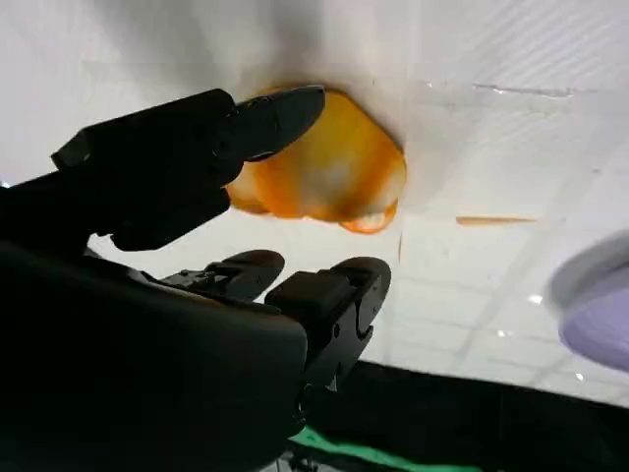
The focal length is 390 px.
Depth to the surface at (42, 98), please.
Answer: 23.9 cm
From the camera, how far is the surface at (536, 454)?
Answer: 66.5 cm
What distance separates the surface at (536, 454) from the surface at (605, 389)?
Answer: 33.6 cm
The surface at (400, 286) — depth?
Answer: 31.1 cm
For the surface at (605, 389) and the surface at (187, 86), how much farther from the camera is the first?
Answer: 21.1 cm
Range to the surface at (272, 52)?
Answer: 17.6 cm
